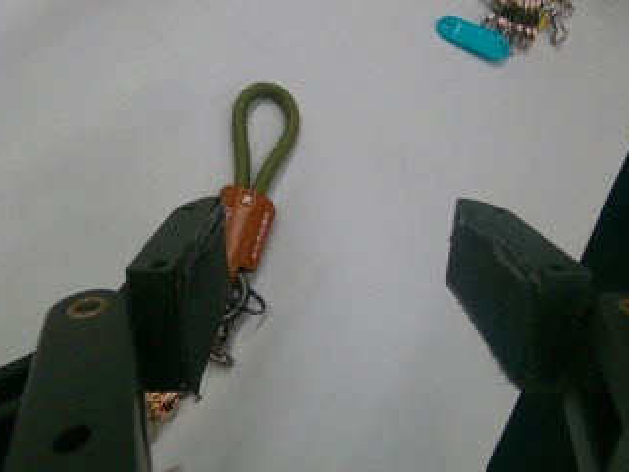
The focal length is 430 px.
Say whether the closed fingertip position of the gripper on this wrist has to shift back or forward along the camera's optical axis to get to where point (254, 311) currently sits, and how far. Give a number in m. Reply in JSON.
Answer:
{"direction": "forward", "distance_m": 0.064}

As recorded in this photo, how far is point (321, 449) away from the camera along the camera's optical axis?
0.526 ft

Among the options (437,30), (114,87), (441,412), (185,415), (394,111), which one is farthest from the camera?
(437,30)

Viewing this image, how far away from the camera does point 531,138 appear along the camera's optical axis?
24.5cm

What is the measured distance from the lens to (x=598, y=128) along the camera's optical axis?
0.260 metres

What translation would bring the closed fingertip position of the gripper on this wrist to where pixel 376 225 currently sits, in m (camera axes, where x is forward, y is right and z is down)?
(0.094, 0.025, -0.001)

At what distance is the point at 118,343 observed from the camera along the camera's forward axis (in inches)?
2.55

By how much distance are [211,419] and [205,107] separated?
14.0 cm

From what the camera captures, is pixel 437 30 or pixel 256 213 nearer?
pixel 256 213

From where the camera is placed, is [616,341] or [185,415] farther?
[185,415]

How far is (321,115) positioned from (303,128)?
1.4 cm

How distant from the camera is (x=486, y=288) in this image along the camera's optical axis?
0.301ft

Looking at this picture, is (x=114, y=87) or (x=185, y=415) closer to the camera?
(x=185, y=415)

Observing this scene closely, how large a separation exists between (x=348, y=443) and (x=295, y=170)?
120mm

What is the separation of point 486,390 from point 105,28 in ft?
0.815

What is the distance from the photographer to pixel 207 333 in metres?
0.090

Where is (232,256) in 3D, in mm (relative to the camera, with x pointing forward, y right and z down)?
(171, -33, 8)

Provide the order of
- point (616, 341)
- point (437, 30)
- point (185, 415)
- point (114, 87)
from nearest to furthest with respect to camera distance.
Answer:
point (616, 341) < point (185, 415) < point (114, 87) < point (437, 30)

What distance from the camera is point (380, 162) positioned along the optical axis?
216 millimetres

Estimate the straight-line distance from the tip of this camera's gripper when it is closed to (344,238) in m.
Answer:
0.089

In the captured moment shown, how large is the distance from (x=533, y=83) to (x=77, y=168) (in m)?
0.259

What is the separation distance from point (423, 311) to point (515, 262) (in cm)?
11.2

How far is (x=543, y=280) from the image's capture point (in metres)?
0.075

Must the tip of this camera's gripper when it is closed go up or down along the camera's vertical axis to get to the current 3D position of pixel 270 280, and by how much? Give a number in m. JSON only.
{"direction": "down", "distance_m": 0.023}

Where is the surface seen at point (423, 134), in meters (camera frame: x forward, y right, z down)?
(0.229, 0.059, -0.054)

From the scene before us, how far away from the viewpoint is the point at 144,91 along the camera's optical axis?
20.3 cm

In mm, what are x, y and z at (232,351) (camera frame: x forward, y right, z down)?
(167, -32, 45)
